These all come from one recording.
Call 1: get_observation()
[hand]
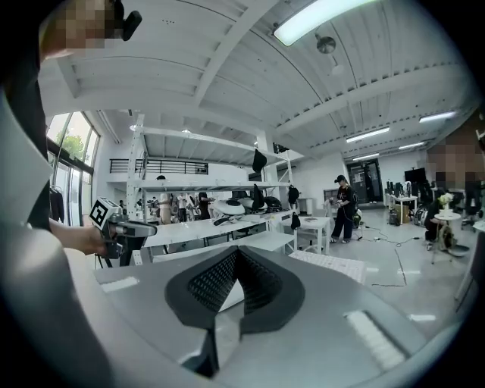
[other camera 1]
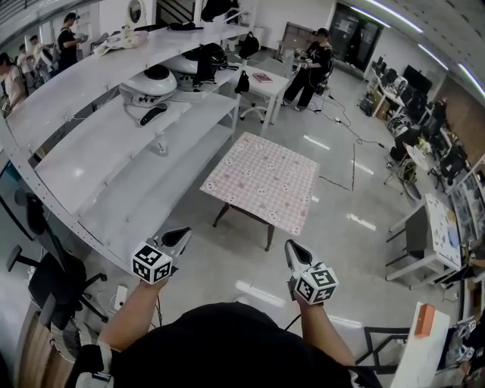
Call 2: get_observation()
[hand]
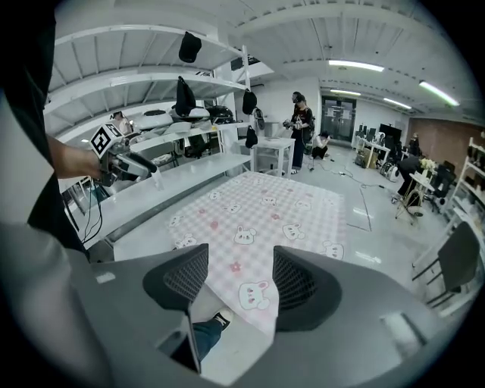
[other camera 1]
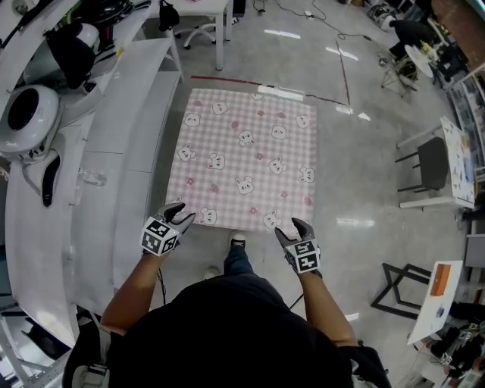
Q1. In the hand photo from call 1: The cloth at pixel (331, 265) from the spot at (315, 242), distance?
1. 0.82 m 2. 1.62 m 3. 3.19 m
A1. 2. 1.62 m

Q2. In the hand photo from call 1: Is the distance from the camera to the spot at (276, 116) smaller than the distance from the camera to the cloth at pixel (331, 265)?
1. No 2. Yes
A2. 1. No

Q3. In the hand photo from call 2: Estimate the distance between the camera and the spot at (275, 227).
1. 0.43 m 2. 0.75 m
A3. 1. 0.43 m

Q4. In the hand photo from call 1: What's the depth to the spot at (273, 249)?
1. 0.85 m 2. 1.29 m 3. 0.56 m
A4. 2. 1.29 m

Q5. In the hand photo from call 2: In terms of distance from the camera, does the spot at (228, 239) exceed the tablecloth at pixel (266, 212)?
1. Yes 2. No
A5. 2. No

